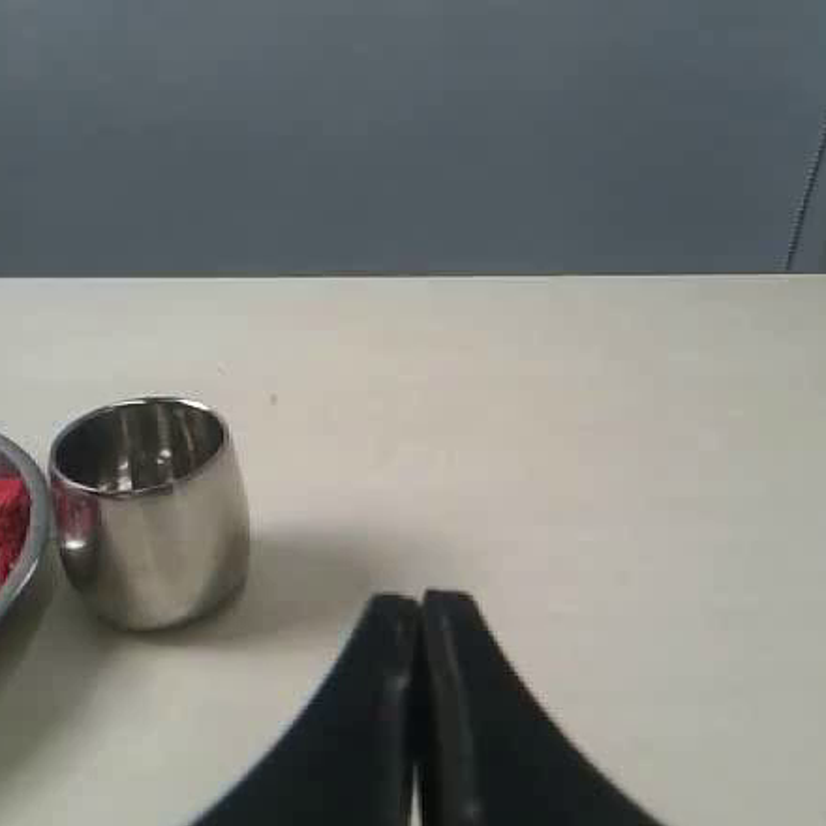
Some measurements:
distance camera the cup near (152, 511)
[1] 66.4 cm
[2] 33.5 cm

[2] 33.5 cm

Let's figure out how wide the cup near (152, 511) is.
[1] 3.6 cm
[2] 0.9 cm
[3] 7.1 cm
[4] 1.8 cm

[3] 7.1 cm

